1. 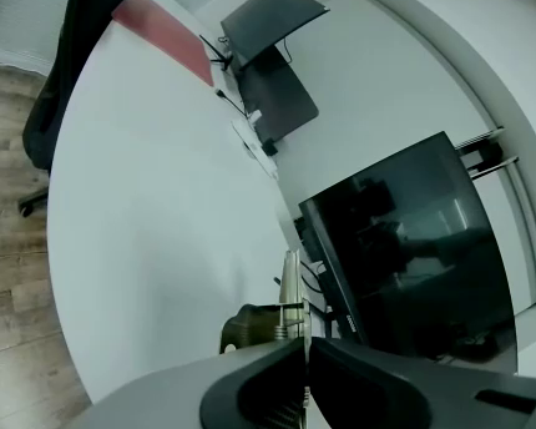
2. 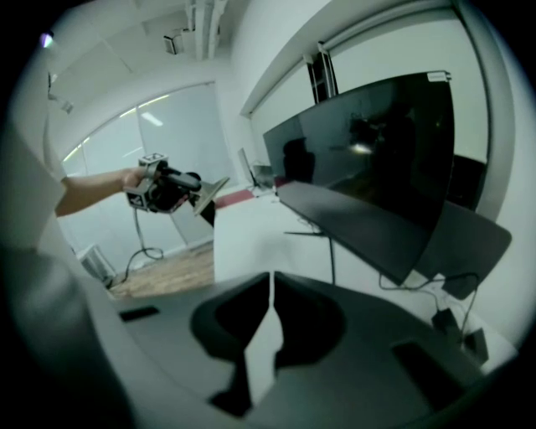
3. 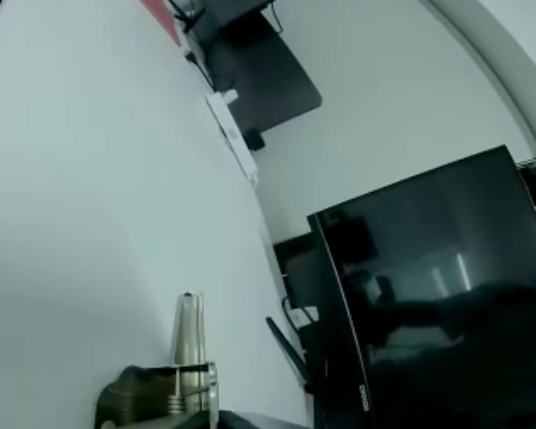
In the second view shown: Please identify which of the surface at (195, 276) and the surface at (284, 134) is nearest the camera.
the surface at (284, 134)
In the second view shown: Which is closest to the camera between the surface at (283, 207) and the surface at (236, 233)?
the surface at (236, 233)
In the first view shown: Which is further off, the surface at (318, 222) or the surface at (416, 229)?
the surface at (318, 222)
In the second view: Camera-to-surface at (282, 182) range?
about 56 cm
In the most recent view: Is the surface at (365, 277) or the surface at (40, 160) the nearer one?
the surface at (40, 160)
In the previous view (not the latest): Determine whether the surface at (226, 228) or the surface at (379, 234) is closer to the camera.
the surface at (379, 234)
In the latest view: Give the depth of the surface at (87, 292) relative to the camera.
about 9 cm
